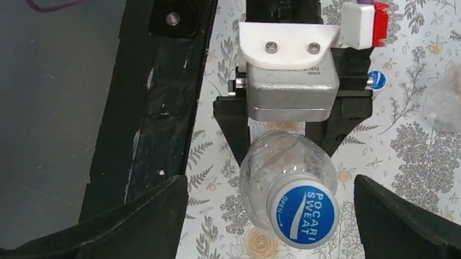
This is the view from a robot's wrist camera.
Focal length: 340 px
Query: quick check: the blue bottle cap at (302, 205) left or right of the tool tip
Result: right
